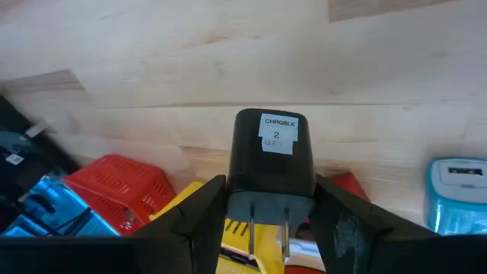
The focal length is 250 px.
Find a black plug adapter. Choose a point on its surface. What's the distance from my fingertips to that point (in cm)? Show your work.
Where the fingertips would meet: pixel (268, 182), depth ≈ 11.0 cm
Black plug adapter: pixel (271, 174), depth ≈ 8.6 cm
Ahead = object depth - fingertip depth = 8.6 - 11.0 = -2.4 cm
Right of the fingertips ≈ -0.1 cm
Down from the fingertips ≈ -0.7 cm
Total distance = √(ahead² + right² + down²) = √((-2.4)² + (-0.1)² + (-0.7)²) = 2.5 cm
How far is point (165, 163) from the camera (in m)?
0.272
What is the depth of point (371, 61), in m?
0.108
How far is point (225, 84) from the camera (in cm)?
15.4
